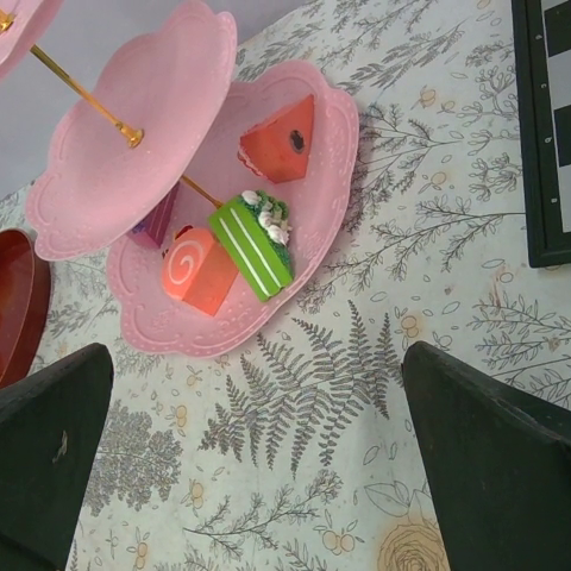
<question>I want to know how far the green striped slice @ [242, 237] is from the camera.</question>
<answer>~35.0 cm</answer>
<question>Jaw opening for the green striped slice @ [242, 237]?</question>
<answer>~2.9 cm</answer>
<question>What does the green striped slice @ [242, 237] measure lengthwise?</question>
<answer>~7.1 cm</answer>
